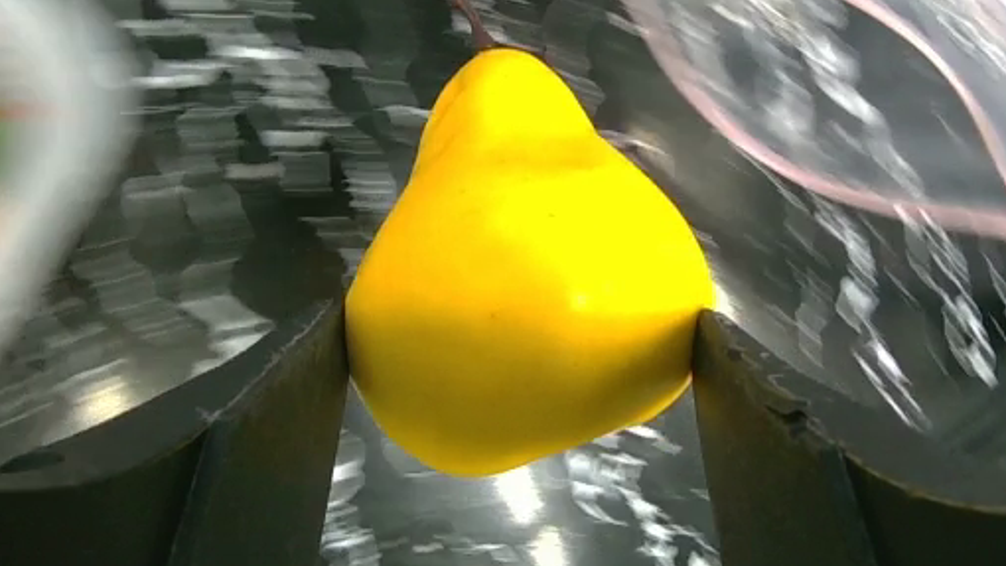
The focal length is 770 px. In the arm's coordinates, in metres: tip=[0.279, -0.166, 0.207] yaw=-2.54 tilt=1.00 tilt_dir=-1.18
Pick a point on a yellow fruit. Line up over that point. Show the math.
Yellow fruit: at (533, 286)
Going straight down, the gripper lands at: (523, 323)
Offset right in the image ≈ -0.005 m
Offset up in the image ≈ 0.006 m
Image right, in the arm's axes = (cos(yaw), sin(yaw)) = (cos(-2.54), sin(-2.54)) = (-0.824, -0.566)
Image up, in the arm's axes = (-sin(yaw), cos(yaw)) = (0.566, -0.824)
Move = offset right × image right + offset up × image up = -0.005 × (-0.824, -0.566) + 0.006 × (0.566, -0.824) = (0.008, -0.002) m
New position = tip + move = (0.279, -0.166) + (0.008, -0.002) = (0.287, -0.168) m
Length of the move = √(0.008² + (-0.002)²) = 0.008 m
Lined up before the move (within 0.02 m)? 0.008 < 0.02, so yes
